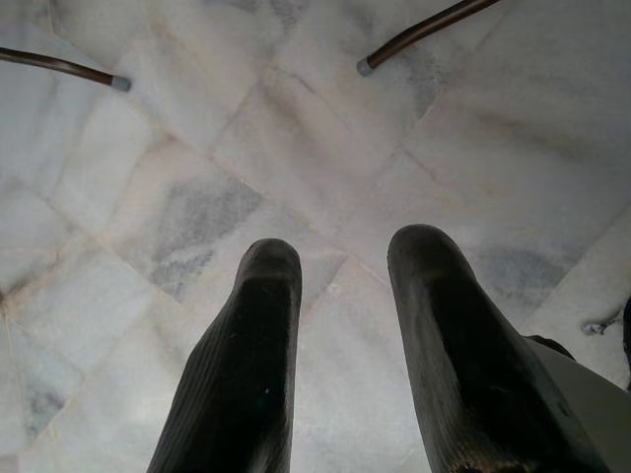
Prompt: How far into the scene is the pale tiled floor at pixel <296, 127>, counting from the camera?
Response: ~67.6 cm

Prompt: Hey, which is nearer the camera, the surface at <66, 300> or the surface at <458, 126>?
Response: the surface at <458, 126>

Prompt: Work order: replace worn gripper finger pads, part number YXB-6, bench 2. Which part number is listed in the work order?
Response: YXB-6

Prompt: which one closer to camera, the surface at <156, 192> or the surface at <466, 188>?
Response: the surface at <466, 188>

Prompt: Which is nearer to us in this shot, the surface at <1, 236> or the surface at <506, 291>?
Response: the surface at <506, 291>

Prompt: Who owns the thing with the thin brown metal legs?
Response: The photo can't show that.

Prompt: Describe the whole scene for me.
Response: The view looks down at a pale, marble-like tiled floor with grey patches and diagonal seams. Two dark gripper fingers reach in from the bottom, and two thin brown legs with grey tips come in from the top. Part of a pale object and some dark items are at the right edge.

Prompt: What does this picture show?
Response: It shows two dark gripper fingers held over a pale marble-like floor, with two thin brown legs ending in grey tips near the top.

